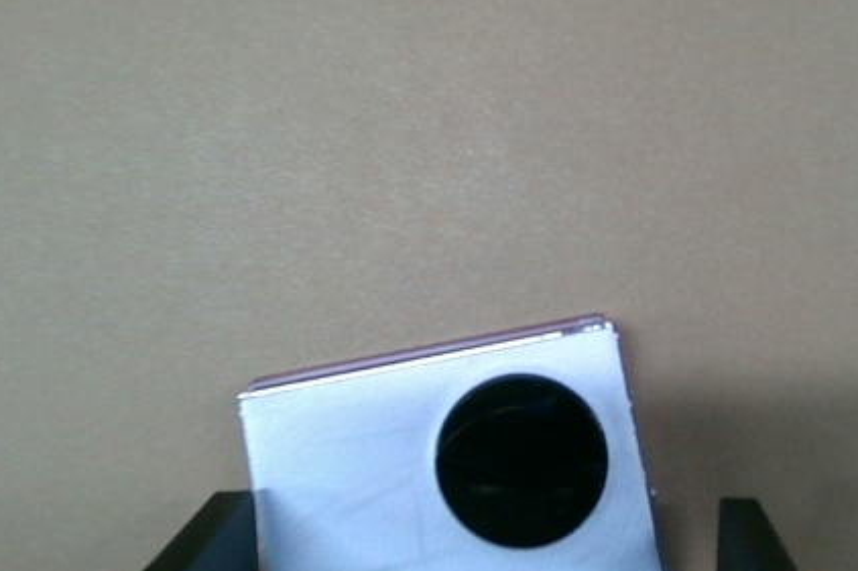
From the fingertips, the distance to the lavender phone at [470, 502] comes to 2.4 cm.
